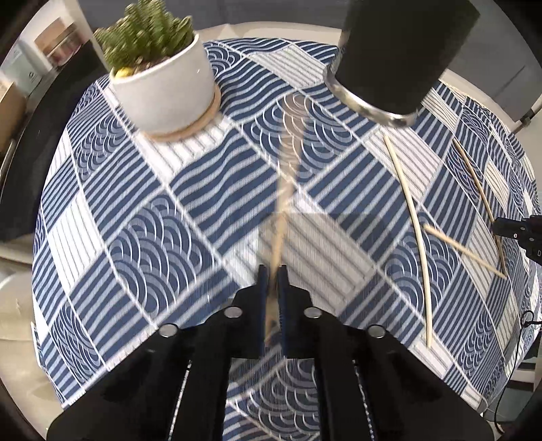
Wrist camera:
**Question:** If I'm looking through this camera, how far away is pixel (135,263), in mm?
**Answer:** 121 millimetres

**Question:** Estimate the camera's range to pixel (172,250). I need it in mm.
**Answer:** 125 millimetres

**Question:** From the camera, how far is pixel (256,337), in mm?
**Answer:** 69 millimetres

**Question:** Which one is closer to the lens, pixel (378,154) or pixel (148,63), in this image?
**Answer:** pixel (148,63)

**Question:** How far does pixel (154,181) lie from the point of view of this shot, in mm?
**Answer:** 139 millimetres

